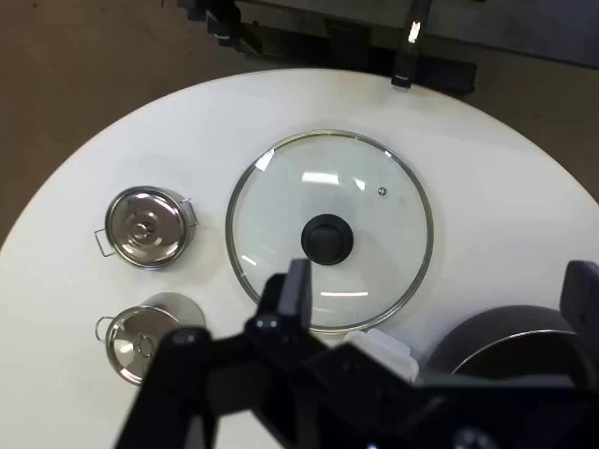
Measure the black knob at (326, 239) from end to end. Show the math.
True size ≈ 5.7 cm
Edges: (301, 239), (353, 239)
Size in pixels = 353 - 301 = 52 px
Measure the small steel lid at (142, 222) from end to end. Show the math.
True size ≈ 9.6 cm
Edges: (111, 203), (184, 248)
Size in pixels = sqrt((184 - 111)^2 + (248 - 203)^2) = 86 px
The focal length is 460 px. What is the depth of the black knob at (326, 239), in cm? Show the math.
Depth = focal length * true size / size in pixels = 460 * 5.7 / 52 = 50.4 cm
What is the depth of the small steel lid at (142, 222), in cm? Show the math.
Depth = focal length * true size / size in pixels = 460 * 9.6 / 86 = 51.3 cm
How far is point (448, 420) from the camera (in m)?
0.08
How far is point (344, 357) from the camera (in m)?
0.10
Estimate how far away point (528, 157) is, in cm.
52.9
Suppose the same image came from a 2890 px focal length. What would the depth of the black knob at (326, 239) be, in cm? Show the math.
Depth = focal length * true size / size in pixels = 2890 * 5.7 / 52 = 316.8 cm
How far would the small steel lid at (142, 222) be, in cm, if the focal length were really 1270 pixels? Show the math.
Depth = focal length * true size / size in pixels = 1270 * 9.6 / 86 = 141.8 cm
